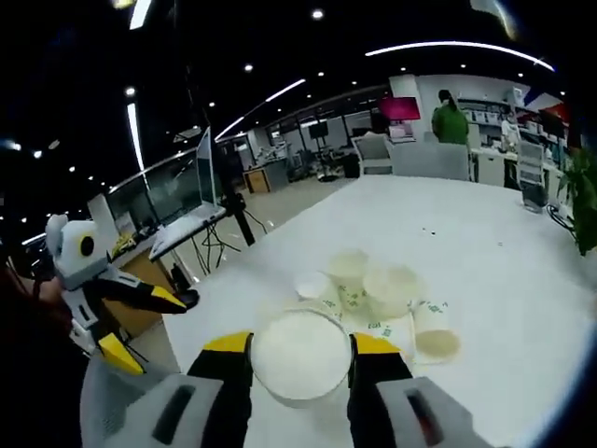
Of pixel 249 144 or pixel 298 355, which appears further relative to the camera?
pixel 249 144

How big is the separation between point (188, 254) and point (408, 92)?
5.671 m

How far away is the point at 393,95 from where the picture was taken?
342.4cm

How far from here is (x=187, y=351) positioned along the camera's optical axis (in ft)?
0.976

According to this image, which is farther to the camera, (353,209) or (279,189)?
(279,189)

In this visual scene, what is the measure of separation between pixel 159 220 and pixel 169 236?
5.297 m

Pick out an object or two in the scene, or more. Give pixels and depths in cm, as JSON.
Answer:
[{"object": "tripod", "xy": [244, 226], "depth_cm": 73.2}]

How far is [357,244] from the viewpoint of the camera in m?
0.485

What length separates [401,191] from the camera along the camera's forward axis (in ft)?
2.416

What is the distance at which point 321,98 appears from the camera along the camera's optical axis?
4.495 m

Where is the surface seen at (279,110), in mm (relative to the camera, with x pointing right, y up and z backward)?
(-623, 3973, -5017)

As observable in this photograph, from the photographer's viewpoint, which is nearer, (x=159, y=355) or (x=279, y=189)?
(x=159, y=355)

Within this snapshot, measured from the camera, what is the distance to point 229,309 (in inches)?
15.39

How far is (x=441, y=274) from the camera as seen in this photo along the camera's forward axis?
303 mm

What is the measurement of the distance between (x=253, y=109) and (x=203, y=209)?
5.023 m

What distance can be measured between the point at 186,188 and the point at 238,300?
553.9cm

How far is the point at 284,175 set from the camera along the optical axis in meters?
4.879

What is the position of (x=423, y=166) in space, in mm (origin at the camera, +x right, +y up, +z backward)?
(668, 397, -845)
